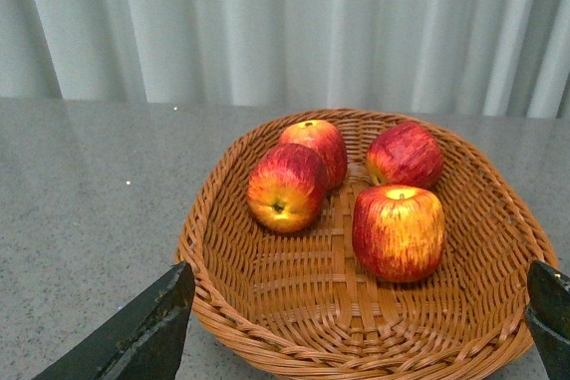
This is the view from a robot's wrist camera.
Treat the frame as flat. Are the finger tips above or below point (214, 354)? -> In the frame, the finger tips are above point (214, 354).
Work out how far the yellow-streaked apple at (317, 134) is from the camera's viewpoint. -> Roughly 37.2 cm.
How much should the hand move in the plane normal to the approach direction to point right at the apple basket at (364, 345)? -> Shift 2.0 cm to the right and 14.2 cm down.
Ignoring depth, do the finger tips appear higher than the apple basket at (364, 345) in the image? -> Yes.
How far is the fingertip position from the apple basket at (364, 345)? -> 16.8 cm from the fingertips.
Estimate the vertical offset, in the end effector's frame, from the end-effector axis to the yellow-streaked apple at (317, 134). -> It's 7.6 cm down in the gripper's frame.
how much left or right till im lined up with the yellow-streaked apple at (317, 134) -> Close to 1.0 cm to the left.
